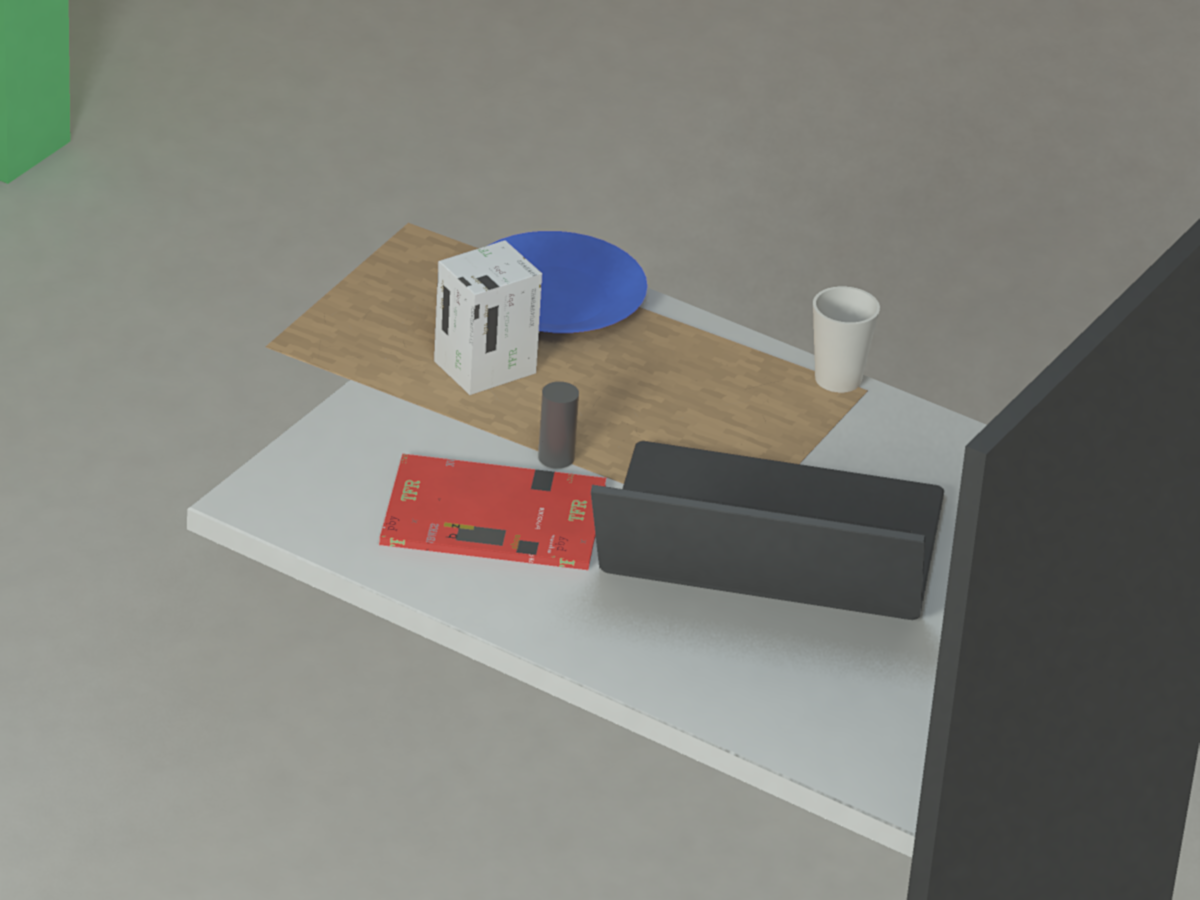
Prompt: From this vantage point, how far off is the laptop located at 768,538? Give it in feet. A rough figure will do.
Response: ~14 ft

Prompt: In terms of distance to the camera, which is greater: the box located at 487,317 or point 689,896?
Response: point 689,896

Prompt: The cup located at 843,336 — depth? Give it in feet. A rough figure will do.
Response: ~15 ft

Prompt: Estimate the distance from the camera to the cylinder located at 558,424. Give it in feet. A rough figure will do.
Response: ~15 ft

